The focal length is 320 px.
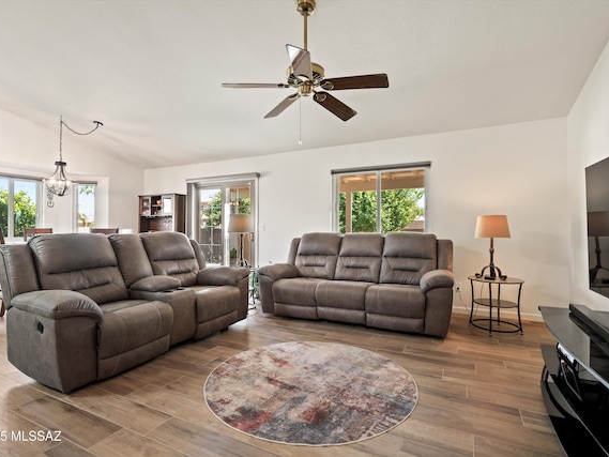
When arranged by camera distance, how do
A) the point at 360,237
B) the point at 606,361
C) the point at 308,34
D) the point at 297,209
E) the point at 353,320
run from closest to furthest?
the point at 606,361, the point at 308,34, the point at 353,320, the point at 360,237, the point at 297,209

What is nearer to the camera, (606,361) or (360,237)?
(606,361)

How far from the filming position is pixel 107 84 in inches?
159

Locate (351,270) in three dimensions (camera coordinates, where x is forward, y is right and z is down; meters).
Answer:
(4.22, 0.63, 0.56)

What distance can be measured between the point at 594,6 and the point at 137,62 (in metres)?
4.18

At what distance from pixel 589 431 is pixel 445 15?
281 cm

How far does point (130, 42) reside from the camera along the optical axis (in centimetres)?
326

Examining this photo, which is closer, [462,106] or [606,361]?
[606,361]

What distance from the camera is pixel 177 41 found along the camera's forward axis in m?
3.15

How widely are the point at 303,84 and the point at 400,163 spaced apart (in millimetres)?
2708

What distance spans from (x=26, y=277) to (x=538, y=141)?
5377 mm

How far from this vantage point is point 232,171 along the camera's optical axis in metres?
6.08

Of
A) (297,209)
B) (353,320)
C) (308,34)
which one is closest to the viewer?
(308,34)

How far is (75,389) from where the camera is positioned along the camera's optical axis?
2.20 meters

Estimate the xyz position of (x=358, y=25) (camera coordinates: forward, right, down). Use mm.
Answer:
(2644, 451, -1706)

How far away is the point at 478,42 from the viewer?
8.84 feet

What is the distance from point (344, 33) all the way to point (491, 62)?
4.68 feet

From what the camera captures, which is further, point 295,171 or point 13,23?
point 295,171

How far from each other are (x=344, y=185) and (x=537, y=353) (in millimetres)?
3299

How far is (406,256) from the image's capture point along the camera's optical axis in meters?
3.98

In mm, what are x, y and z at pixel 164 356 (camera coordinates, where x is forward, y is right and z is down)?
(2796, -1226, 1125)

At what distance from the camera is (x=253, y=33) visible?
9.49 ft

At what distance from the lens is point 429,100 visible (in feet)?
12.0
